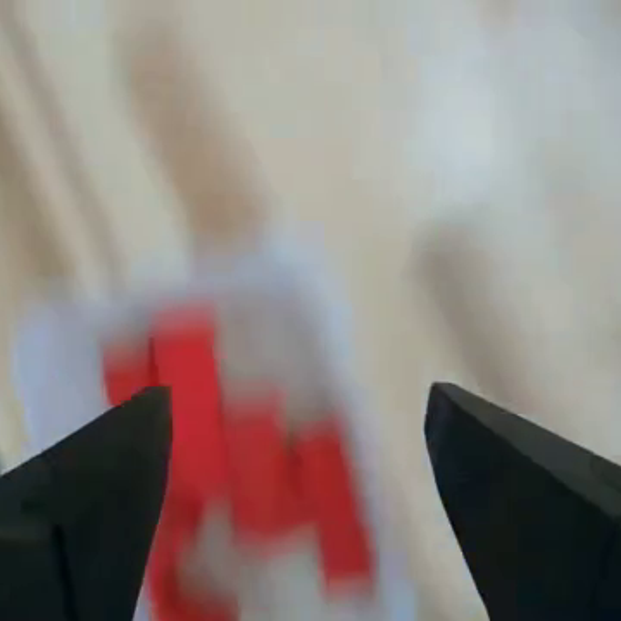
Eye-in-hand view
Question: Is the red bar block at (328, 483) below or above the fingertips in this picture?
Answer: below

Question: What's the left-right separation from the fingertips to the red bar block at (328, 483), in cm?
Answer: right: 2.8 cm

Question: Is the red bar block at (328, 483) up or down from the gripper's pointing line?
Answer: down

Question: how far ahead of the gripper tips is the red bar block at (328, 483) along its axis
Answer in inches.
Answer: 4.9 in

